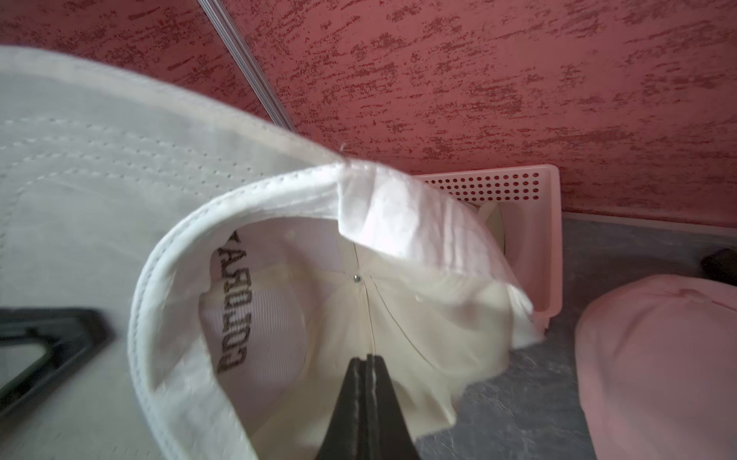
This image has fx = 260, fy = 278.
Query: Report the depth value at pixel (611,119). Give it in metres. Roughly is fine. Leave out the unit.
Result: 0.34
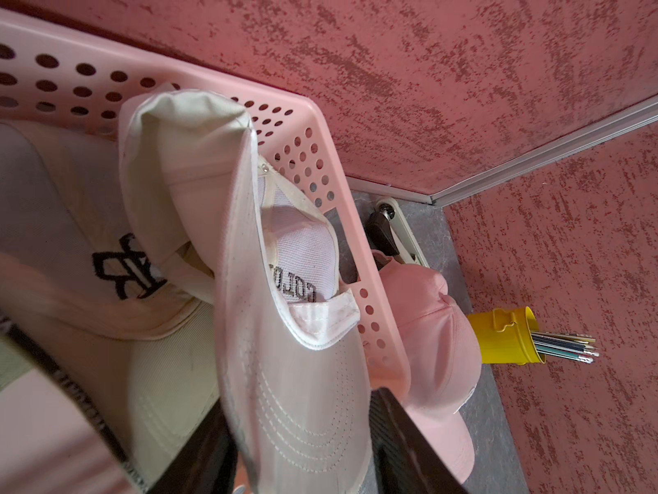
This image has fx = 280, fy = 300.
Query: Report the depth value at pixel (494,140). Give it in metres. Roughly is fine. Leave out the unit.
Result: 0.50
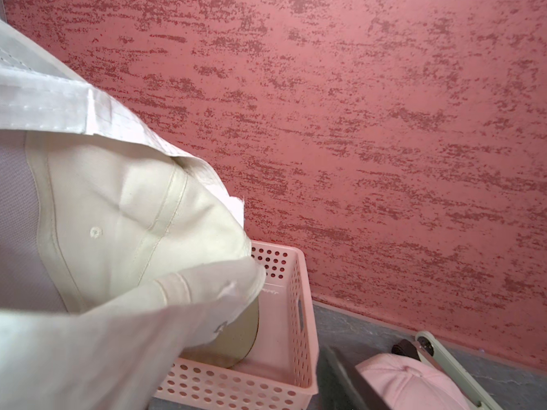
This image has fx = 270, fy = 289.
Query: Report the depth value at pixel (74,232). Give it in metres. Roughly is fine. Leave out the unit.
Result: 0.16
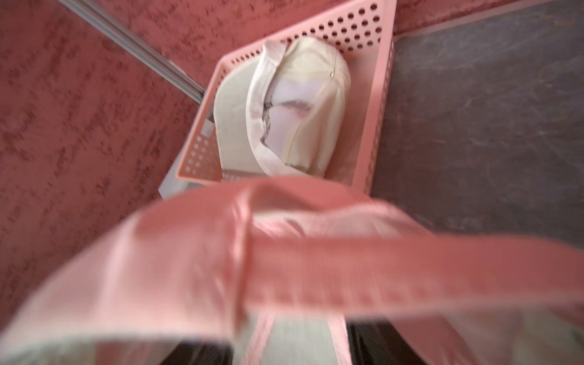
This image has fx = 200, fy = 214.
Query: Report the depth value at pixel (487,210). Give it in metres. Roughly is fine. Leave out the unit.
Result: 0.19
